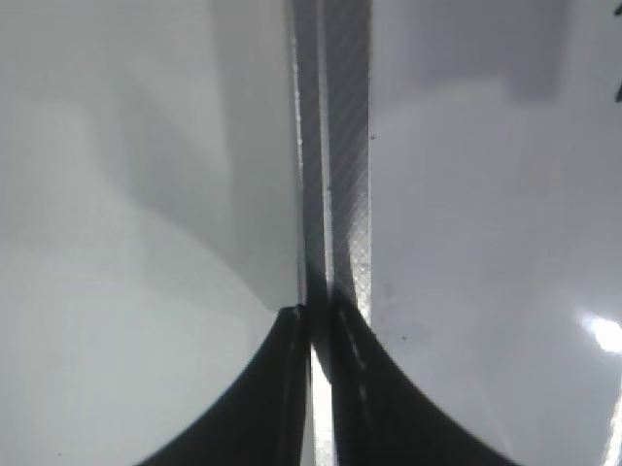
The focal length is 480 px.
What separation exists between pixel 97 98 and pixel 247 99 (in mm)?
32

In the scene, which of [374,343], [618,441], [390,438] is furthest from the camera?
[618,441]

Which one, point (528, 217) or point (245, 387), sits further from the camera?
point (528, 217)

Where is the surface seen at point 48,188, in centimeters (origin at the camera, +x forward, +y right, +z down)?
(11.0, -6.0, -0.6)

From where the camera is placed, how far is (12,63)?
100mm

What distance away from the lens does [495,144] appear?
110 mm

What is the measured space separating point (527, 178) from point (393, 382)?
0.061 meters

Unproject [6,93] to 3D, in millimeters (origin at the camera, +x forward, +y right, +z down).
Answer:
(102, -64, -26)

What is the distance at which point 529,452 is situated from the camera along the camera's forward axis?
0.491 feet

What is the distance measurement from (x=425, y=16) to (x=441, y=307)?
0.232 feet

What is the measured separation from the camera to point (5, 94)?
10.2 cm

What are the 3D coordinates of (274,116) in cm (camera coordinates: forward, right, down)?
(10.8, -0.8, -2.3)

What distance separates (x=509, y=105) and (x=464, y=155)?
14 mm

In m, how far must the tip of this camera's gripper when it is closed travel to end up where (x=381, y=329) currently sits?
0.017

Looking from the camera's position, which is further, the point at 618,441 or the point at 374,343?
the point at 618,441

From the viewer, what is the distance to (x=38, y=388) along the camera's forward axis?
0.129m

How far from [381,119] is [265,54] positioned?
2.9cm

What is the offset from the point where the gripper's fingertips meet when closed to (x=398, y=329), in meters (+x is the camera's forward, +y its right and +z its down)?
(0.006, 0.021, -0.002)

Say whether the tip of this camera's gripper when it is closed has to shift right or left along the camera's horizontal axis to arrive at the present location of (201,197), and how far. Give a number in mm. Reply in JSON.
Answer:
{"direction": "left", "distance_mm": 29}

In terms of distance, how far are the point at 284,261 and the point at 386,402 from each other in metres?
0.053

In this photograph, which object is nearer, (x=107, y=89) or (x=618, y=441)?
(x=107, y=89)

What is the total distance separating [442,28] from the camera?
0.098 m

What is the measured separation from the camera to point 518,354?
0.133 meters

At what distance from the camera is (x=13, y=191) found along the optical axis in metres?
0.110

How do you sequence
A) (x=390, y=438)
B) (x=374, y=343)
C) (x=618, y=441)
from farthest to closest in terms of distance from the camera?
(x=618, y=441), (x=374, y=343), (x=390, y=438)

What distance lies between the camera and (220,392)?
5.35 inches

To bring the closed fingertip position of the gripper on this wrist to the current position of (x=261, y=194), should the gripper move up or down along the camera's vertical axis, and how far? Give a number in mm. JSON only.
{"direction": "up", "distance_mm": 37}
